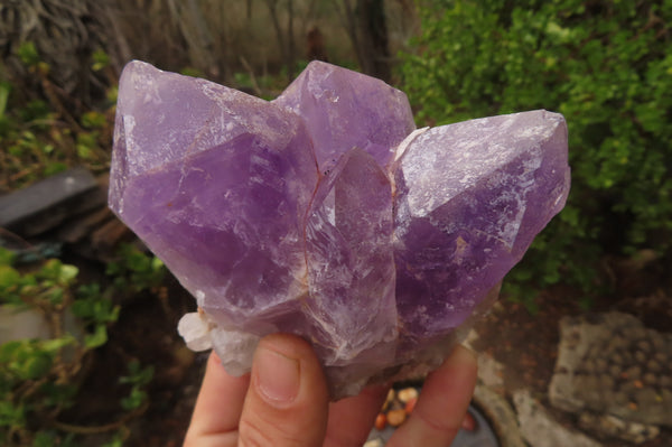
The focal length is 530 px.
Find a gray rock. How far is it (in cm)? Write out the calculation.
Location: (623, 369)
Opposite edges: (559, 346), (671, 393)
Size in pixels = sqrt((671 - 559)**2 + (393 - 346)**2) = 121 px
True size ~ 20.0 cm
Depth = focal length * true size / size in pixels = 530 * 20.0 / 121 = 87.6 cm
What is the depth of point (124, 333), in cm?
100.1
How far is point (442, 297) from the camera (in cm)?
38.5
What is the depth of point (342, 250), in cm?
34.1
